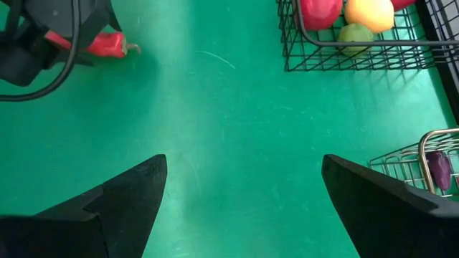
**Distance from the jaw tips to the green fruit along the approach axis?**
27.4 centimetres

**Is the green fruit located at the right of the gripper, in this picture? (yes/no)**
yes

